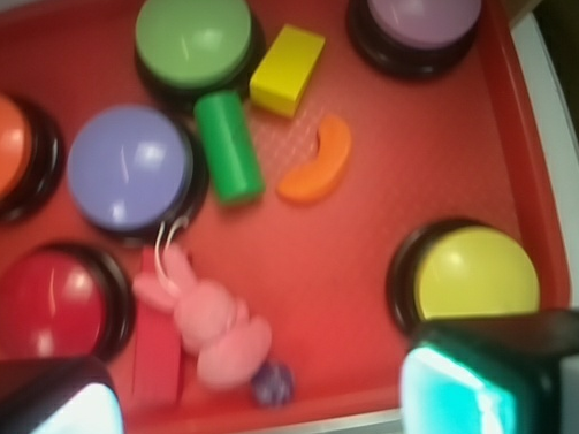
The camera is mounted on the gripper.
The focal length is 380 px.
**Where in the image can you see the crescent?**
(317, 161)

